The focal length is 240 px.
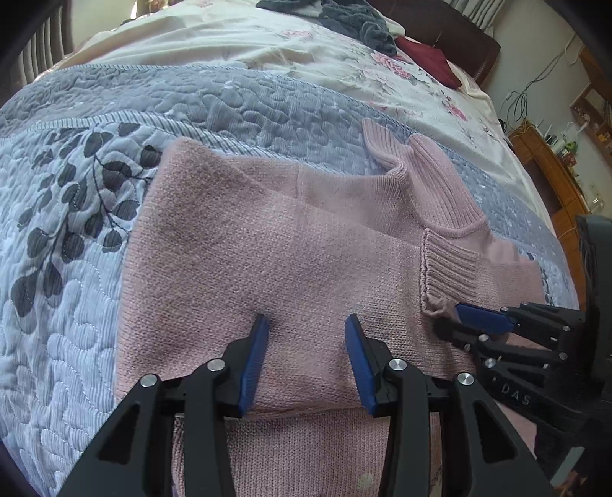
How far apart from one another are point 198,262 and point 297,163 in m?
0.12

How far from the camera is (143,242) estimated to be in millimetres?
93

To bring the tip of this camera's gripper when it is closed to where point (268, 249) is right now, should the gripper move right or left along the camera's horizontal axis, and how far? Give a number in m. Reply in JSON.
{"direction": "left", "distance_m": 0.021}

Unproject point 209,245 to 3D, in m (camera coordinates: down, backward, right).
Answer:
(-0.007, -0.115, -0.050)

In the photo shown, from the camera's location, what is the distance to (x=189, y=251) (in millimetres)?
107

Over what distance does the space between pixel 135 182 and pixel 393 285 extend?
0.20 meters

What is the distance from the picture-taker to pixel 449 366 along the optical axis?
141 mm

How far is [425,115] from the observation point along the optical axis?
0.39 metres

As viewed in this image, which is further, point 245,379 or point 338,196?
point 338,196

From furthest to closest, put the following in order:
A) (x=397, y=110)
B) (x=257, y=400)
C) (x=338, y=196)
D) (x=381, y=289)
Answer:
(x=397, y=110) → (x=338, y=196) → (x=381, y=289) → (x=257, y=400)

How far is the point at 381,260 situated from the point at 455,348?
0.10 metres

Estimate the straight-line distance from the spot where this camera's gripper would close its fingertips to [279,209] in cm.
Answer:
7.1

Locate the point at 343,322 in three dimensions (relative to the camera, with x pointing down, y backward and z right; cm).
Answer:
(3.6, -13.1, 2.2)

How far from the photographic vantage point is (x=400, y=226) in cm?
20.4

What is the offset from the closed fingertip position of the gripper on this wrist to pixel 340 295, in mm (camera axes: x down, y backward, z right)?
(-14, -9, 21)

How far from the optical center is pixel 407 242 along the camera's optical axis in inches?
7.93

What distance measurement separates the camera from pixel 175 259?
0.10 metres

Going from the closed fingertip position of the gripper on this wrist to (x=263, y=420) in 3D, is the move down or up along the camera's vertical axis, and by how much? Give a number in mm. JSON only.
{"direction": "down", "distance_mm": 46}

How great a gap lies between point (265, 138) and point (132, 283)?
169 mm

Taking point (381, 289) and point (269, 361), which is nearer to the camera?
point (269, 361)

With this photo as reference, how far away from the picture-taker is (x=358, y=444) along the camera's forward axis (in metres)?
0.10

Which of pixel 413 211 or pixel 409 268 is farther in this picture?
pixel 413 211

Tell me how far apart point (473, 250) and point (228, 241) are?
10.64 inches

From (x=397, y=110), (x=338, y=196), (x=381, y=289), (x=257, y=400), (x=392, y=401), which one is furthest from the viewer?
(x=397, y=110)

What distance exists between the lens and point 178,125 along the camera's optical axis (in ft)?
0.49

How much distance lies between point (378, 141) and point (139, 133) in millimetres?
259

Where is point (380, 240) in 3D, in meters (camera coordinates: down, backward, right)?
(-0.015, -0.173, 0.057)
